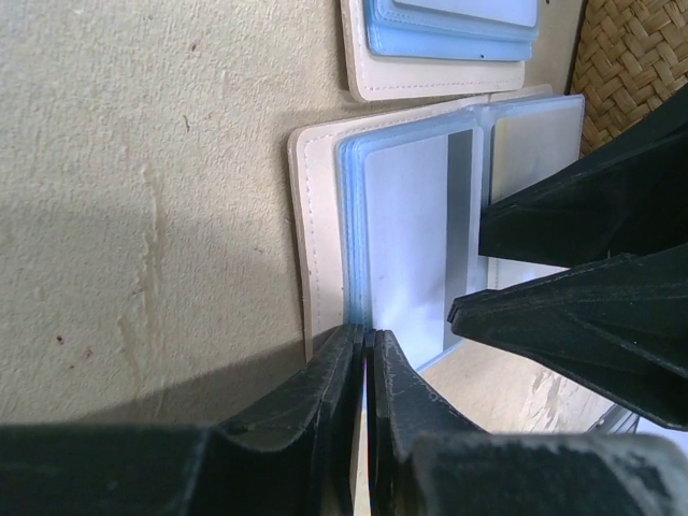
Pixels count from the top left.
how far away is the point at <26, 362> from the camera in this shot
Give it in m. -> 0.094
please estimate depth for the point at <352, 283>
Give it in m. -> 0.142
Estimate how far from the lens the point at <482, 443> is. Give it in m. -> 0.031
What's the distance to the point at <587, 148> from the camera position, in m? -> 0.224
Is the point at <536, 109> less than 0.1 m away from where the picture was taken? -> No.
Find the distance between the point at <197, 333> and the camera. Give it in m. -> 0.118
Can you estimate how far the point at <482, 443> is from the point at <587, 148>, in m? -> 0.234
